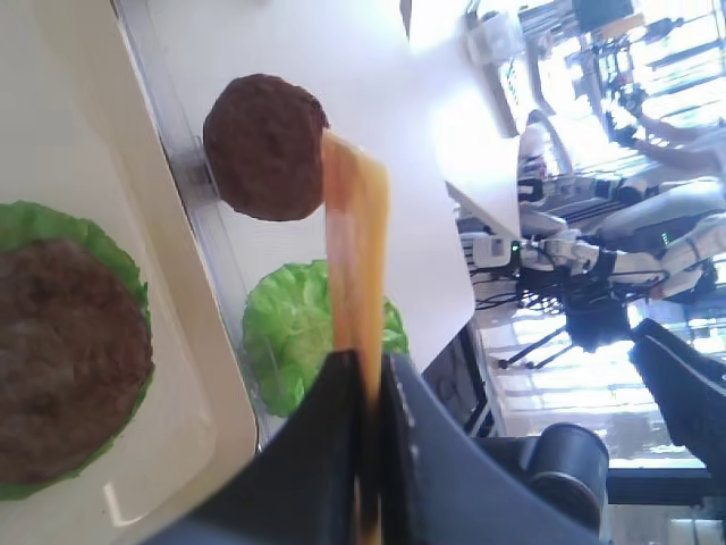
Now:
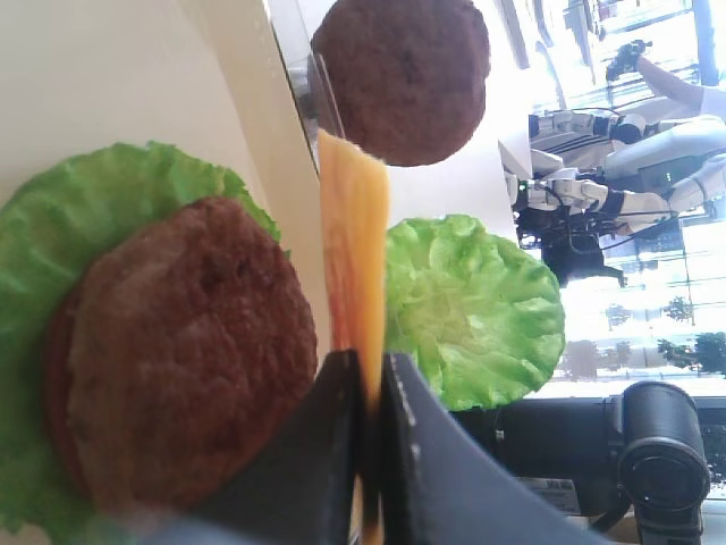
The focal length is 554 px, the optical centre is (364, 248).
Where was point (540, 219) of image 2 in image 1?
[541, 279]
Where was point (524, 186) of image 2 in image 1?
[517, 247]
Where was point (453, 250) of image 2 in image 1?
[320, 289]
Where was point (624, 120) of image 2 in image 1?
[625, 183]
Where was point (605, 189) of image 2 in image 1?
[596, 249]
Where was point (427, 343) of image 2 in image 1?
[308, 370]
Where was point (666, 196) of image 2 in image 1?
[659, 256]
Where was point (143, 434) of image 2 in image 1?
out of view
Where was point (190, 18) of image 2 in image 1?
[86, 114]
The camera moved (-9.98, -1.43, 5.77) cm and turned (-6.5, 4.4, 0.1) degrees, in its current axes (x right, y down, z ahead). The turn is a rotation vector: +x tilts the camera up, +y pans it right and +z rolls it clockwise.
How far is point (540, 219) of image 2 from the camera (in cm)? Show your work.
In image 1: (541, 279)
Lens distortion: small
Without the rotation = (541, 279) rotated by (6.5, -4.4, -0.1) degrees = (495, 216)
Shift in x = 495 - 540 = -45 px
Pixels from centre = 495 - 364 = 131 px
Depth = (focal length * move right - pixels from centre * move ahead) / shift = (554 * (-9.98) - 131 * 5.77) / (-45) = (-5528.92 - 755.87) / (-45) = -6284.79 / (-45) = 139.7 cm
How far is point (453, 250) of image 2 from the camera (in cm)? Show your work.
In image 1: (320, 289)
Lens distortion: small
Without the rotation = (320, 289) rotated by (6.5, -4.4, -0.1) degrees = (277, 226)
Shift in x = 277 - 453 = -176 px
Pixels from centre = 277 - 364 = -87 px
Depth = (focal length * move right - pixels from centre * move ahead) / shift = (554 * (-9.98) - (-87) * 5.77) / (-176) = (-5528.92 - (-501.99)) / (-176) = -5026.93 / (-176) = 28.6 cm
